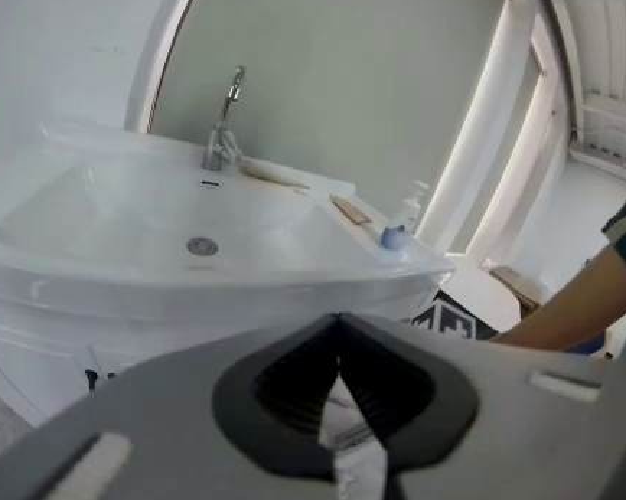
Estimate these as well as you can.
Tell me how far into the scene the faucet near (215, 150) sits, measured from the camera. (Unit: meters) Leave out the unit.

0.477

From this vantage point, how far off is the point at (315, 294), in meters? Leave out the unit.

0.269

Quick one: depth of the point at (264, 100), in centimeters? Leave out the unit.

62.3

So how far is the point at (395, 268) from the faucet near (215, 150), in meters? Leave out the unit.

0.487

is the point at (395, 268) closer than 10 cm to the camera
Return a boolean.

false

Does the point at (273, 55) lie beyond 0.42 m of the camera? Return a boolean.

true

